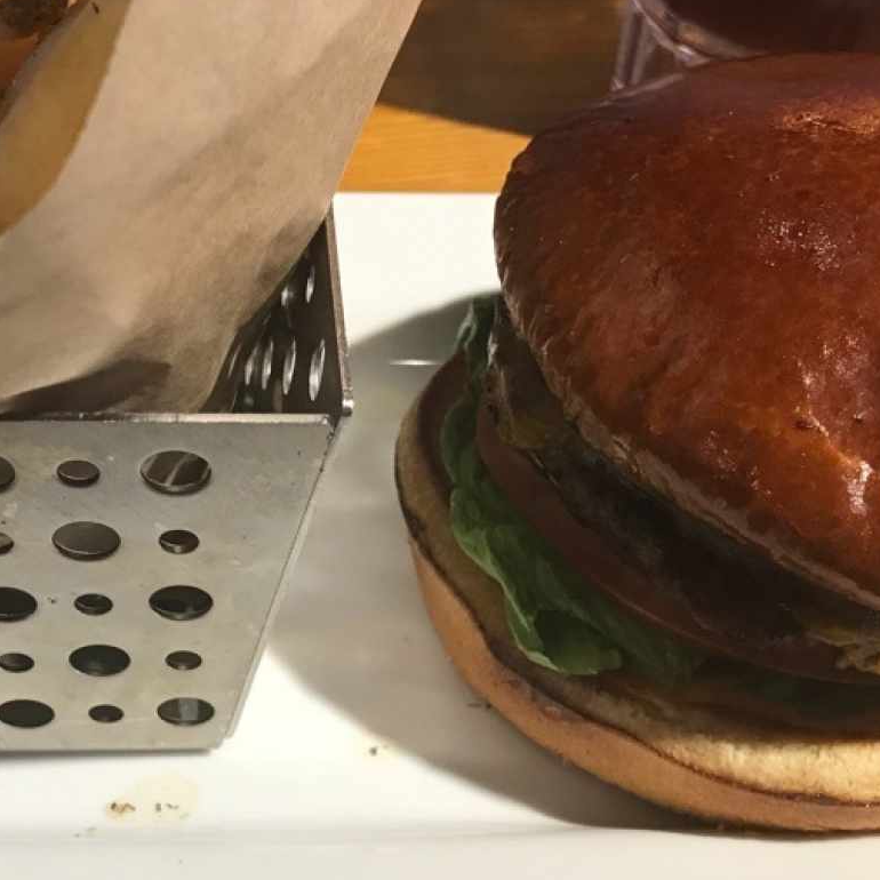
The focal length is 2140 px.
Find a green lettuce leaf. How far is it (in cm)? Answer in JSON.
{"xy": [535, 565], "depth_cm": 37.9}
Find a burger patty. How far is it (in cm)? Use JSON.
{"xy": [703, 556], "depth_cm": 36.4}
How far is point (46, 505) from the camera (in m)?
0.317
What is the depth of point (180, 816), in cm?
36.0
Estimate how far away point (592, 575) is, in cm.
37.4
